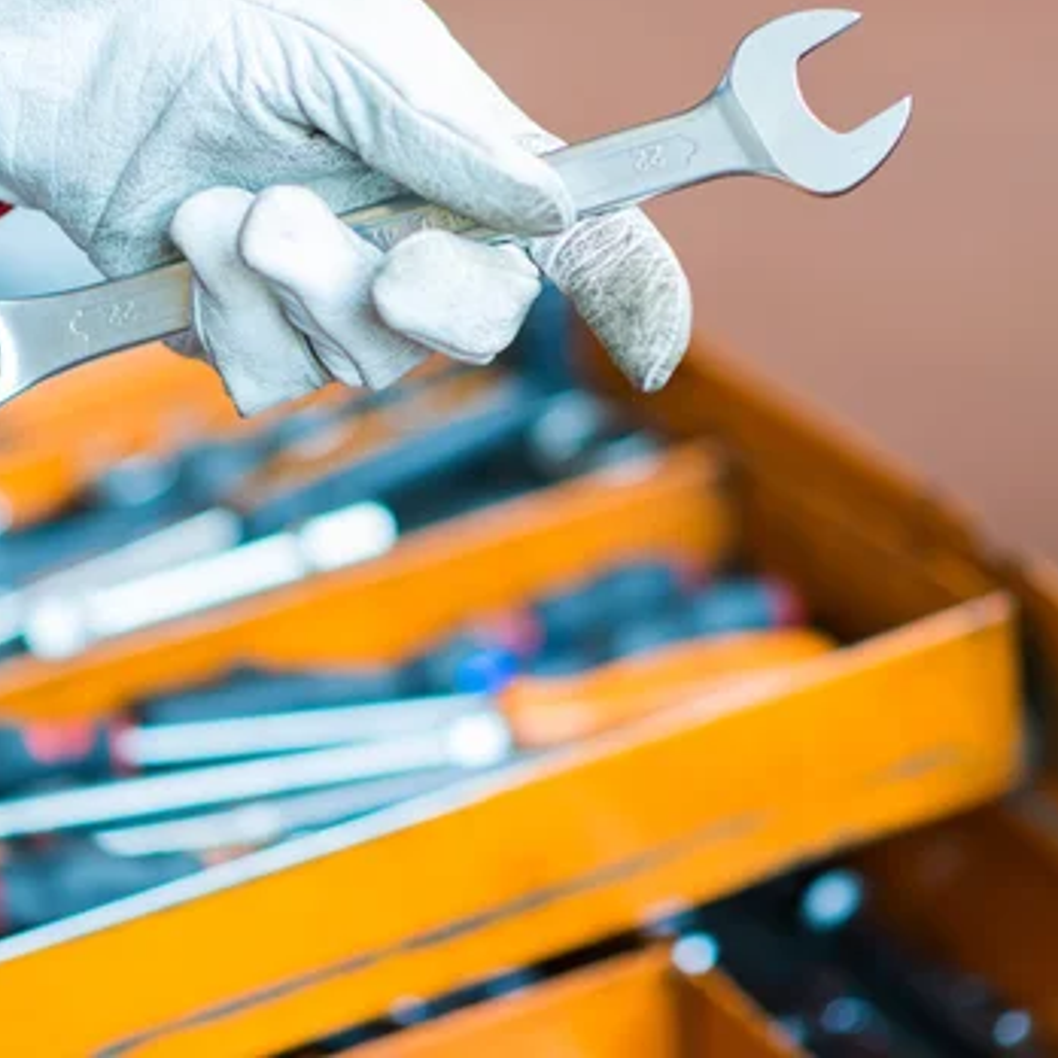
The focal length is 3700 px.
Width-wise, the open-end wrench head near (798, 120) comes in at 5 centimetres.
The z-distance from the camera to the open-end wrench head near (798, 120) is 95 centimetres.
From where the picture was taken, the silver hand tool near (591, 174) is about 94 centimetres away.
